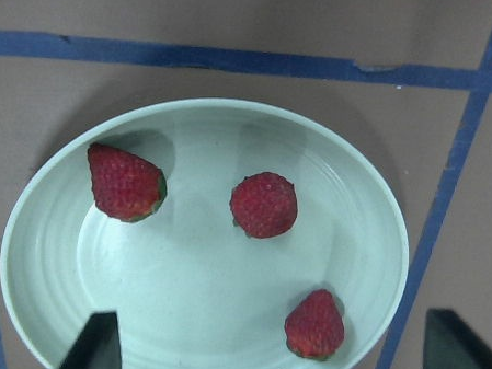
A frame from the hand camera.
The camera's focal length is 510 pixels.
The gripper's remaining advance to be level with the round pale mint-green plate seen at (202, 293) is 112 millimeters.
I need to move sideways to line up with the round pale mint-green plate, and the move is 32 millimeters to the left.
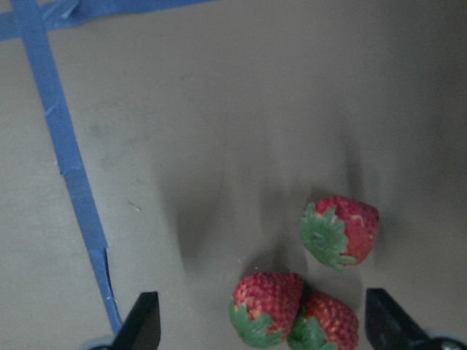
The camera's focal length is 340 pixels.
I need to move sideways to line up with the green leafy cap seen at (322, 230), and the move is 25 millimeters to the right.
